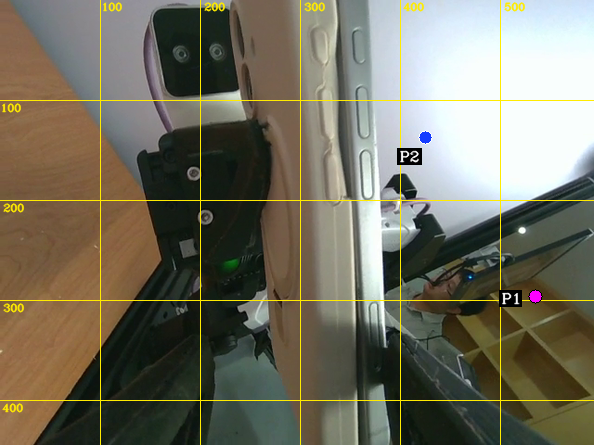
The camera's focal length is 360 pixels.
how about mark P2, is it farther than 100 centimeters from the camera Nope
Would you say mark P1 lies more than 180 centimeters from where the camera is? Yep
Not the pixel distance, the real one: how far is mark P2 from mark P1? They're about 388.4 centimeters apart.
